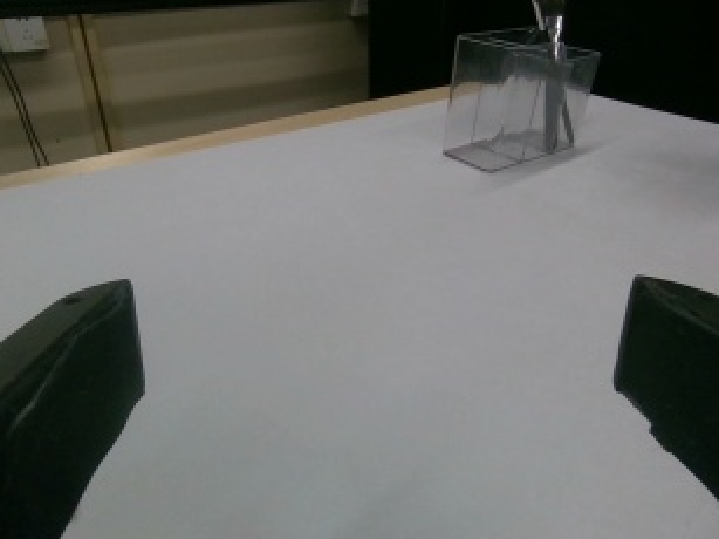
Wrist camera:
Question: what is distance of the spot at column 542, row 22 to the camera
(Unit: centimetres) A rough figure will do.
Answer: 46 centimetres

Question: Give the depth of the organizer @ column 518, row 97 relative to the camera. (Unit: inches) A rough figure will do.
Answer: 16 inches

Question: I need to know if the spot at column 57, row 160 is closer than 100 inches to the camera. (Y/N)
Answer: Y

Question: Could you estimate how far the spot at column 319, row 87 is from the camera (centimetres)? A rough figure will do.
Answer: 185 centimetres

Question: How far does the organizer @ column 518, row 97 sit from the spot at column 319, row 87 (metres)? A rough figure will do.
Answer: 1.57 metres

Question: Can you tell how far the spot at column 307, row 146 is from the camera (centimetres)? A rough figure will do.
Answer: 46 centimetres

